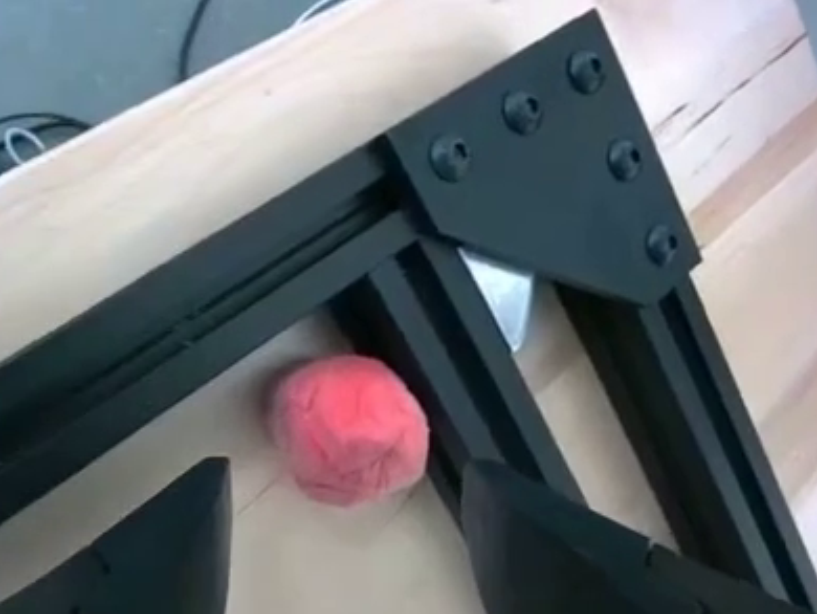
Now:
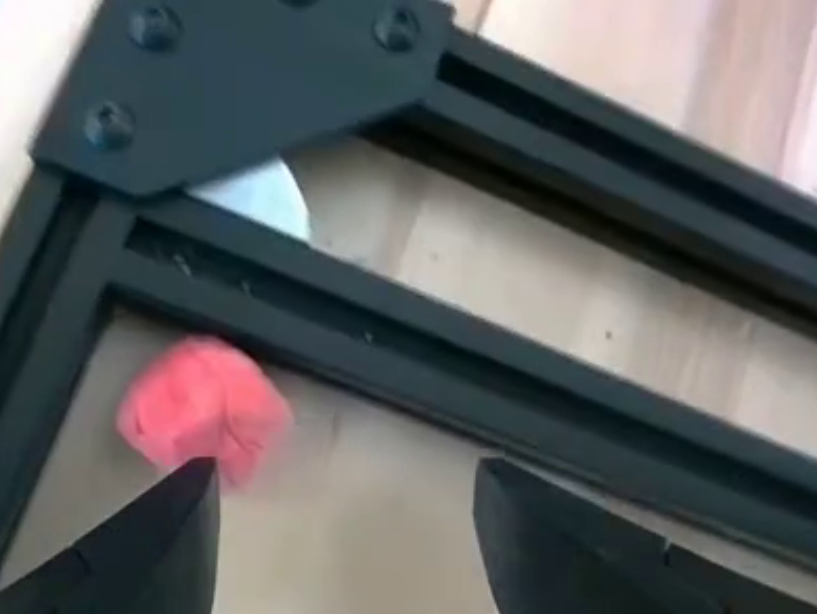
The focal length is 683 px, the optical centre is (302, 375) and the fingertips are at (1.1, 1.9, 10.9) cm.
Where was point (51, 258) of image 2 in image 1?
[340, 229]
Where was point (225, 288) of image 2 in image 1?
[437, 341]
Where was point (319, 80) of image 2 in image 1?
[596, 241]
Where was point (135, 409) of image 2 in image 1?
[309, 390]
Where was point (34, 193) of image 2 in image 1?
[350, 166]
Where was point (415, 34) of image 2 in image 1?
[669, 259]
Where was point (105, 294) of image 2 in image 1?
[354, 284]
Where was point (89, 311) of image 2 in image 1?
[335, 290]
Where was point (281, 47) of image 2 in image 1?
[588, 196]
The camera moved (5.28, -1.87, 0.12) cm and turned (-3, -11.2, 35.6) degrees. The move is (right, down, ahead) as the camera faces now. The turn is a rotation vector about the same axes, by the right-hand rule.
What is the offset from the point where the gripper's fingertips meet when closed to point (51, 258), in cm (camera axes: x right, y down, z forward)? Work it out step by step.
In image 1: (340, 229)
Lens distortion: small
With the camera's turn undone = (340, 229) rotated by (3, 11.2, -35.6) degrees = (362, 155)
Shift in x = 362 - 51 = 311 px
Pixels from centre = 362 - 302 = 60 px
Depth = (focal length × move right - pixels from centre × move ahead) / shift = (683 × 5.28 - 60 × 0.12) / 311 = (3606.24 - 7.2) / 311 = 3599.04 / 311 = 11.6 cm
Right of the camera = (x - centre x) × depth / focal length = (51 - 302) × 11.6 / 683 = -4.3 cm
Down from the camera = (y - centre y) × depth / focal length = (258 - 375) × 11.6 / 683 = -2.0 cm
From the fingertips = (right, down, depth) - fingertips = (-4.3, -2.0, 11.6) - (1.1, 1.9, 10.9) = (-5.4, -3.9, 0.7) cm
Would the fingertips close on that exact spot? no
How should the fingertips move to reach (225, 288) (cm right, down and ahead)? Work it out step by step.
In image 1: (437, 341)
Lens distortion: small
With the camera's turn undone = (437, 341) rotated by (3, 11.2, -35.6) degrees = (515, 186)
Shift in x = 515 - 225 = 290 px
Pixels from centre = 515 - 302 = 213 px
Depth = (focal length × move right - pixels from centre × move ahead) / shift = (683 × 5.28 - 213 × 0.12) / 290 = (3606.24 - 25.56) / 290 = 3580.68 / 290 = 12.3 cm
Right of the camera = (x - centre x) × depth / focal length = (225 - 302) × 12.3 / 683 = -1.4 cm
Down from the camera = (y - centre y) × depth / focal length = (288 - 375) × 12.3 / 683 = -1.6 cm
From the fingertips = (right, down, depth) - fingertips = (-1.4, -1.6, 12.3) - (1.1, 1.9, 10.9) = (-2.5, -3.5, 1.4) cm
Would the fingertips close on that exact spot? no
